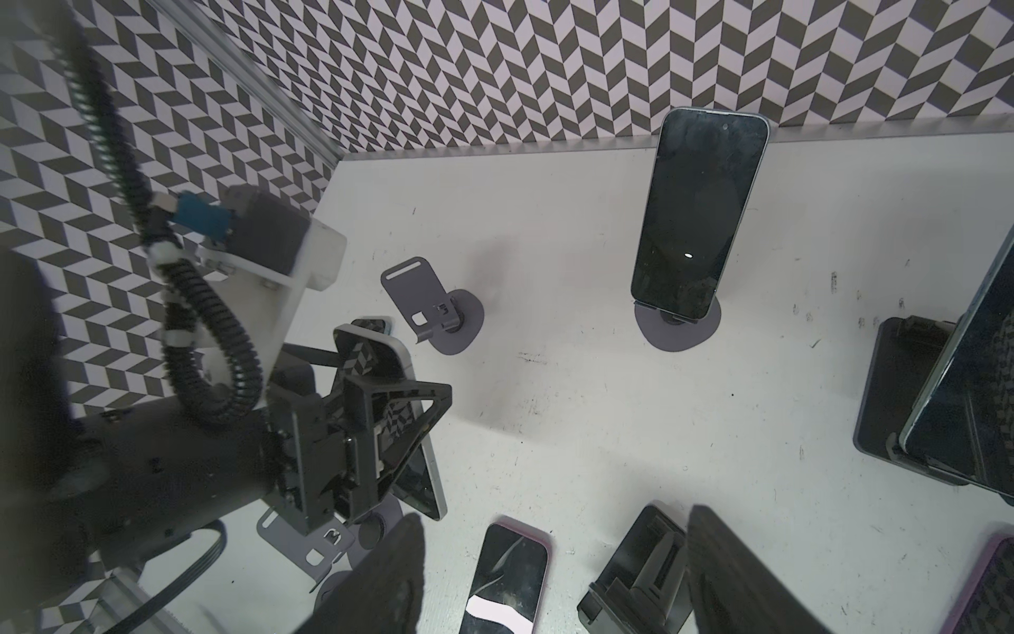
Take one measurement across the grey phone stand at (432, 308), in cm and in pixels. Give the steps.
Real size ≈ 13.0 cm
Endpoints: (383, 272), (473, 339)
Apparent size = sqrt((473 - 383)^2 + (339 - 272)^2) = 112 px
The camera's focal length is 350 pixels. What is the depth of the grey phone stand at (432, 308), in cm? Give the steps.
Depth = focal length * real size / apparent size = 350 * 13.0 / 112 = 40.6 cm
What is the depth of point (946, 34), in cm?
31.0
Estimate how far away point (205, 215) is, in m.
0.149
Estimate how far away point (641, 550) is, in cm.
31.0
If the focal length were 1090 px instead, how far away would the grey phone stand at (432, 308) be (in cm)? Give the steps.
Depth = focal length * real size / apparent size = 1090 * 13.0 / 112 = 126.5 cm
